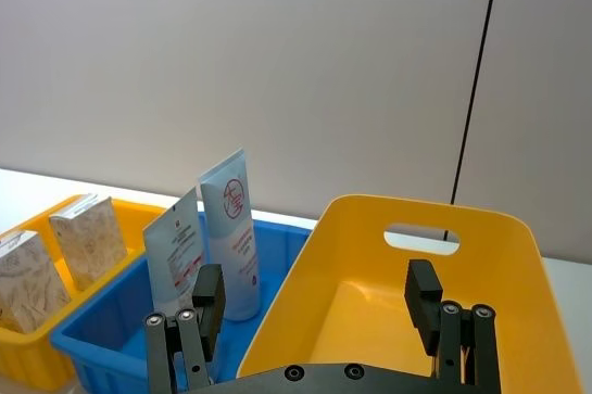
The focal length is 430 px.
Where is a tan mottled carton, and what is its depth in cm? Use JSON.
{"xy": [88, 239], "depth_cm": 46.5}
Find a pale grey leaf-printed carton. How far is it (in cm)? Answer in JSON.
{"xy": [17, 281], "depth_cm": 37.6}
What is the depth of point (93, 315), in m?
0.380
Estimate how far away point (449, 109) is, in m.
0.515
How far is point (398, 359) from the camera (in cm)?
41.7
